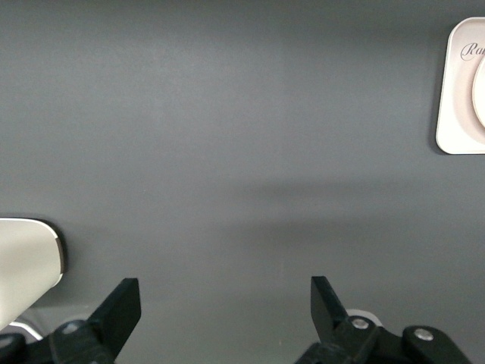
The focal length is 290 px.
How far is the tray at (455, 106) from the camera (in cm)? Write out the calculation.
True size ≈ 21.8 cm
Opposite edges: (460, 22), (460, 154)
Apparent size = 154 − 22 = 132 px
Depth = focal length × true size / apparent size = 290 × 21.8 / 132 = 47.9 cm
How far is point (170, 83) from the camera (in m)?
0.486
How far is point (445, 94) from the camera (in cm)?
50.3
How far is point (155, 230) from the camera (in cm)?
54.0
